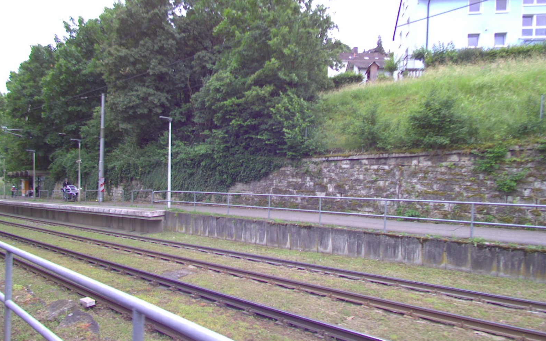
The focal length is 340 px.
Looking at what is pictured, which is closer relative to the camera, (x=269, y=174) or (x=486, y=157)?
(x=486, y=157)

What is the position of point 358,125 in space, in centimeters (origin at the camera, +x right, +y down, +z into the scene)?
(308, -158, 1280)

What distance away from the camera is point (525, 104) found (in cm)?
1147

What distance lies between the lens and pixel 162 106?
22.6 meters

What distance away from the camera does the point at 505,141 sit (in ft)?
33.8

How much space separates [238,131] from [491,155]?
10145 millimetres

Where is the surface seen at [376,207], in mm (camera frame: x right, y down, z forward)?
(3629, 1283, 12370)

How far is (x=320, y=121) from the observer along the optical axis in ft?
55.6

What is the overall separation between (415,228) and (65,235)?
47.1ft

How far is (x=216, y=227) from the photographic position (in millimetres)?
13170

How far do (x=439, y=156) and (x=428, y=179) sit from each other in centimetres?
79

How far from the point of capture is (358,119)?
518 inches

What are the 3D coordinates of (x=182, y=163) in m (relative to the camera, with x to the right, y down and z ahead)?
(-5.03, -0.38, 18.93)

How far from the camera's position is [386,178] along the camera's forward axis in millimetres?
12329

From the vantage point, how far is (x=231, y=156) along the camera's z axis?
55.1 ft

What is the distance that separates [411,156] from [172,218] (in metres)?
9.89

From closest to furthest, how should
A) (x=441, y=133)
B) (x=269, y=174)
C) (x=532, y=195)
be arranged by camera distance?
1. (x=532, y=195)
2. (x=441, y=133)
3. (x=269, y=174)

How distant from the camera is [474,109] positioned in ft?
36.6

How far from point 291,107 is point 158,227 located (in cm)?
792

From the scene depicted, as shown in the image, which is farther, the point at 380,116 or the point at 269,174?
the point at 269,174

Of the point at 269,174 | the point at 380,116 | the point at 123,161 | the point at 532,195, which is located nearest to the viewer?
the point at 532,195

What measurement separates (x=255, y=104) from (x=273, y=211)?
463 cm

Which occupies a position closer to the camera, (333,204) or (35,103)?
(333,204)
